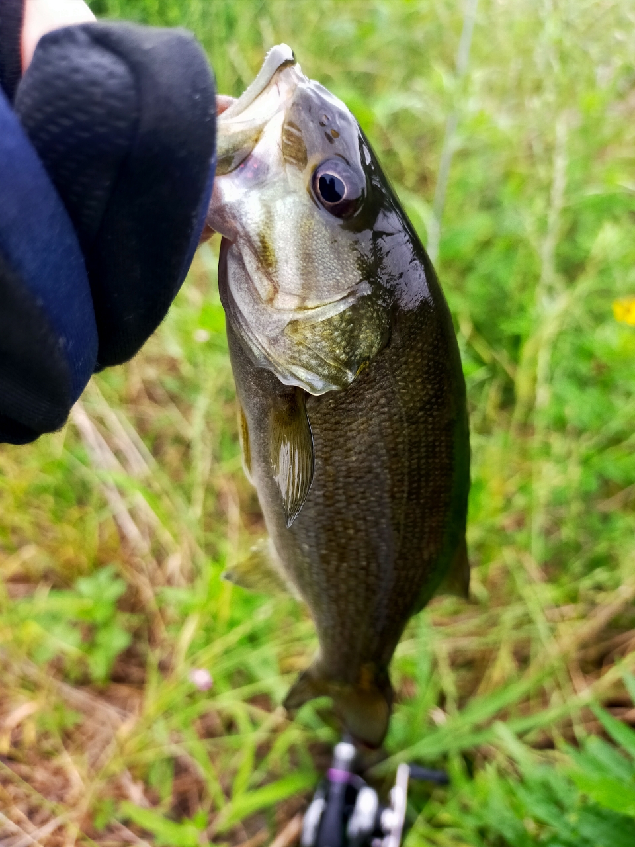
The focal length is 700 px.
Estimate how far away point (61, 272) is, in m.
0.156
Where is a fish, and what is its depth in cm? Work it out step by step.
Location: (339, 384)
Edges: (284, 44), (380, 740)
Size in pixels = √((380 − 284)² + (740 − 44)²) = 703 px
Actual size ≈ 22.0 cm
Distance from the camera = focal length × actual size ÷ size in pixels = 700 × 22.0 ÷ 703 = 21.9 cm
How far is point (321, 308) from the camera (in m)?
0.207
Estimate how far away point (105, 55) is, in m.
0.151
